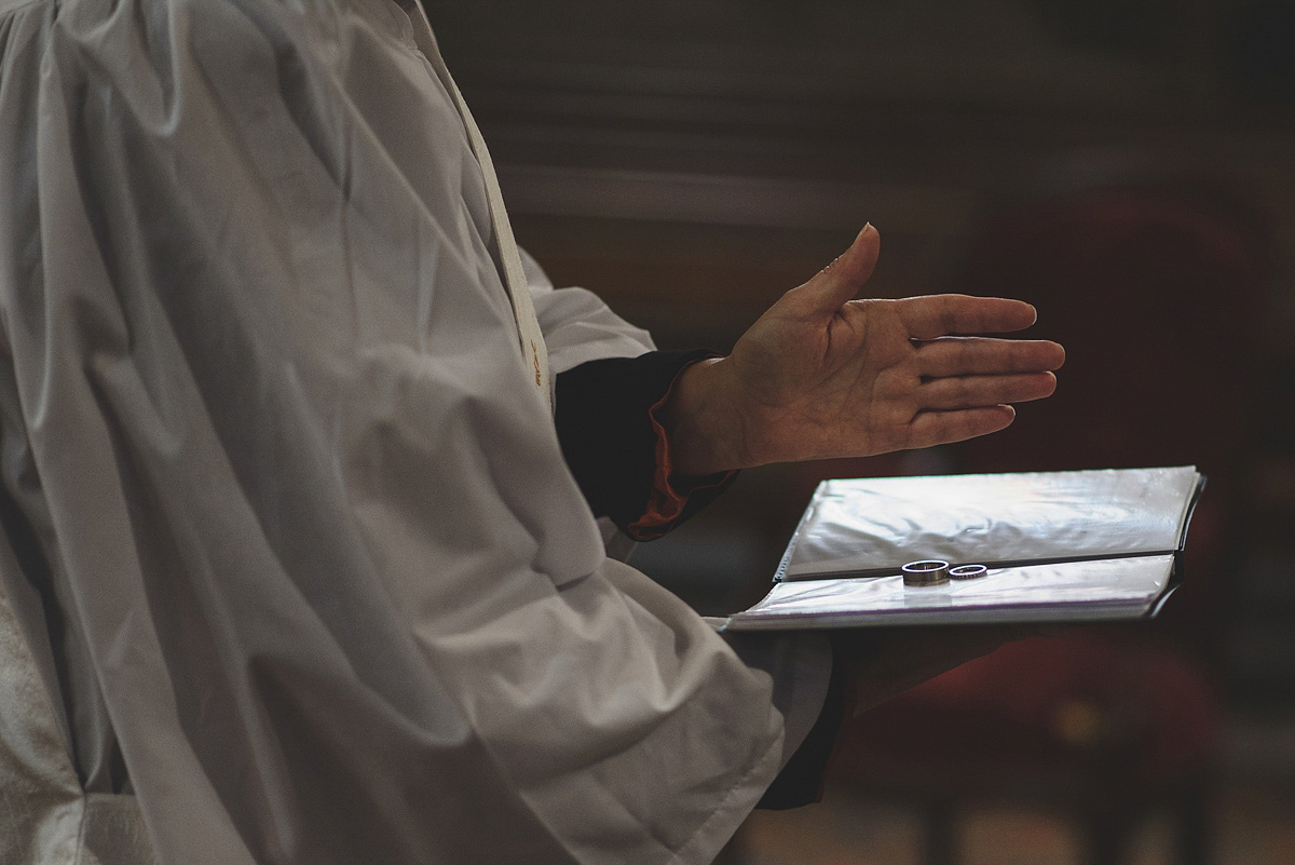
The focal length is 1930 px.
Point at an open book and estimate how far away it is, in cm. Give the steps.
Location: (996, 532)
Endpoints: (724, 625), (1186, 528)
Size in pixels = sqrt((1186 - 724)^2 + (625 - 528)^2) = 472 px
Real size: about 24.1 cm
Distance from the camera = focal length * real size / size in pixels = 1930 * 24.1 / 472 = 98.5 cm
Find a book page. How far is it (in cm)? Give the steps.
Location: (970, 597)
Endpoints: (730, 620), (1168, 581)
Size in pixels = sqrt((1168 - 730)^2 + (620 - 581)^2) = 440 px
Real size: about 19.6 cm
Distance from the camera = focal length * real size / size in pixels = 1930 * 19.6 / 440 = 86.0 cm
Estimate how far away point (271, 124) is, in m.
0.830
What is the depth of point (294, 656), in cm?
81.1
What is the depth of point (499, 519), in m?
0.841
